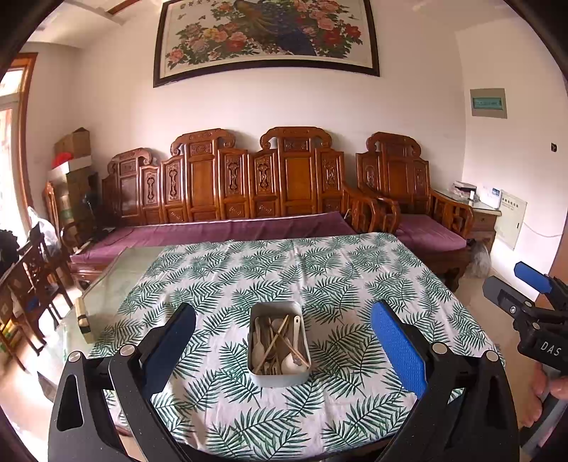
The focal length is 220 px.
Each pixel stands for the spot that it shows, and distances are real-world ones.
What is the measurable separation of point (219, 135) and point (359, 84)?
3.787 ft

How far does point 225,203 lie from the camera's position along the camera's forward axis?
5.052ft

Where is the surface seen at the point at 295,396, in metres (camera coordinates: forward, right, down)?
(0.347, 0.023, 0.298)

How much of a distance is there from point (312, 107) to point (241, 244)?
3.855ft

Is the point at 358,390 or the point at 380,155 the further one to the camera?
the point at 380,155

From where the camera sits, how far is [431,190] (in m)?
1.502

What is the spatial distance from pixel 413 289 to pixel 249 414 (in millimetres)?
596

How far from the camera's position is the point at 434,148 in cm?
149.0

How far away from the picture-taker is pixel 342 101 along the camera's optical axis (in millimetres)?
1364

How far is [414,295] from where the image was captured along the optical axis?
58.6cm

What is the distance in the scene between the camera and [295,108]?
1389 millimetres

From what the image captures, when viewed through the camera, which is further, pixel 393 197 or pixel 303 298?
pixel 393 197

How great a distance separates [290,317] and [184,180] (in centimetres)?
139.1

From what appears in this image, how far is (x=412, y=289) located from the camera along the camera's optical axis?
612 millimetres

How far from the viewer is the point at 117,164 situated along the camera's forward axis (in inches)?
55.24

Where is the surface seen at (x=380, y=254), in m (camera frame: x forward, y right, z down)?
(0.821, 0.391, 0.051)

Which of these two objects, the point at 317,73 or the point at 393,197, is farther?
the point at 393,197
